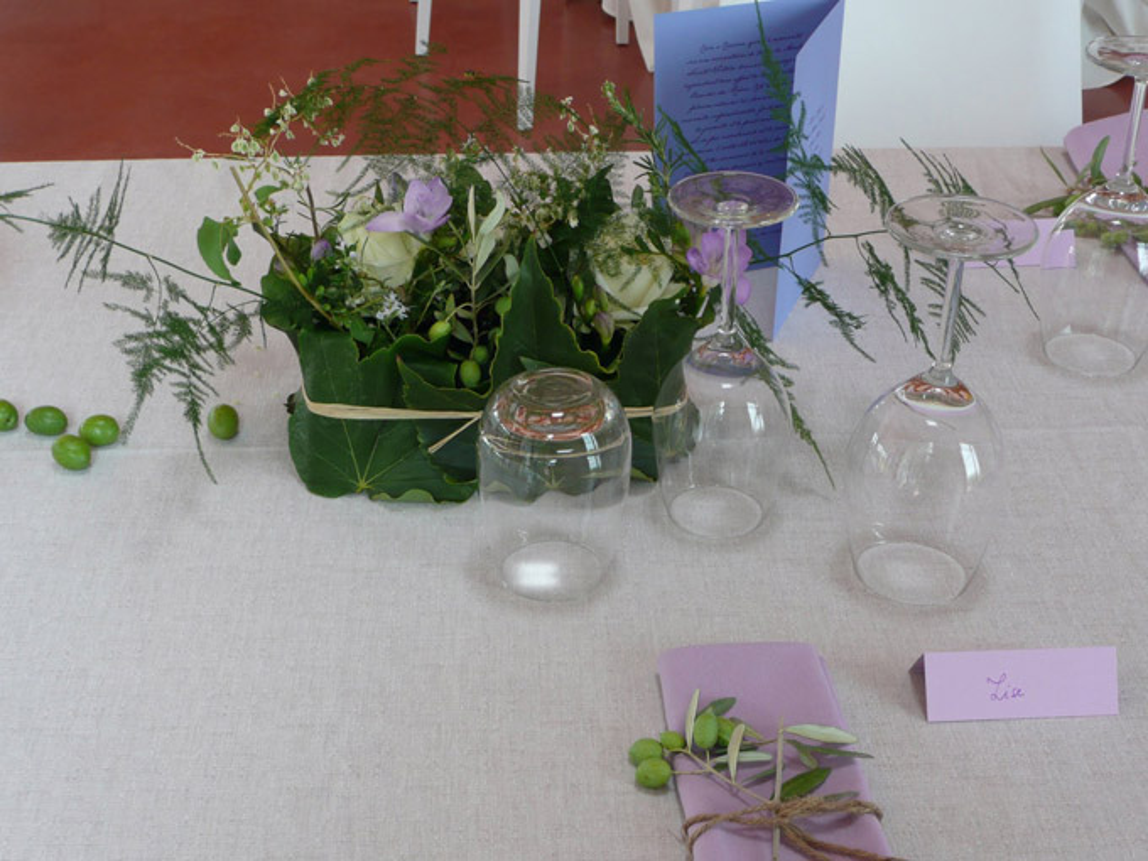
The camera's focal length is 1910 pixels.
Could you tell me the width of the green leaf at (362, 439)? about 10.8 cm
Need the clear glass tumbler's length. about 11.9 cm
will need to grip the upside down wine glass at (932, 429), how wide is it about 7.2 cm
